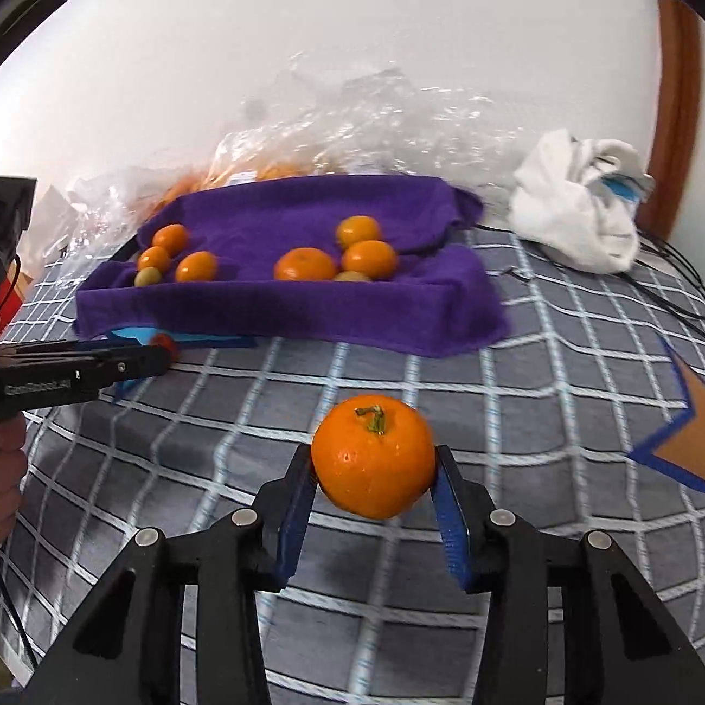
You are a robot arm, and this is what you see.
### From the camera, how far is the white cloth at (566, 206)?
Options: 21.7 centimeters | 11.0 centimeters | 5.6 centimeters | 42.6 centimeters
21.7 centimeters

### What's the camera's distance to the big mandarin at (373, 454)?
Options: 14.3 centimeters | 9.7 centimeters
9.7 centimeters

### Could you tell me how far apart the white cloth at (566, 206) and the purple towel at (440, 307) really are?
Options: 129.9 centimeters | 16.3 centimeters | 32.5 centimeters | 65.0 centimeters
16.3 centimeters

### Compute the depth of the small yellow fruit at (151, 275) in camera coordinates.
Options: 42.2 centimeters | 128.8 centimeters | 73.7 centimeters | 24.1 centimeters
24.1 centimeters

